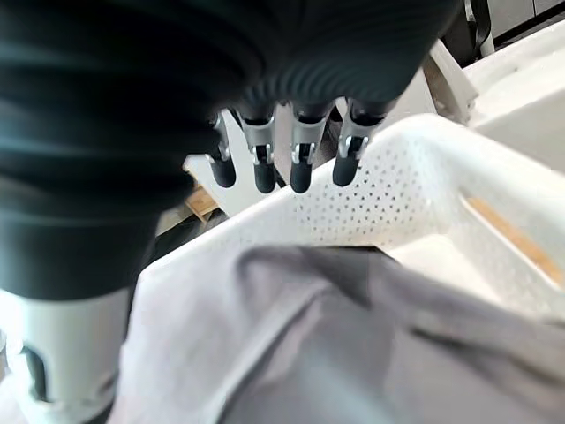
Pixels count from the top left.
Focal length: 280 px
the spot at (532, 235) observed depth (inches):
7
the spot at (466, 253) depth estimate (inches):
12
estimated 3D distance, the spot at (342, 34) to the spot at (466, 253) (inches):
13
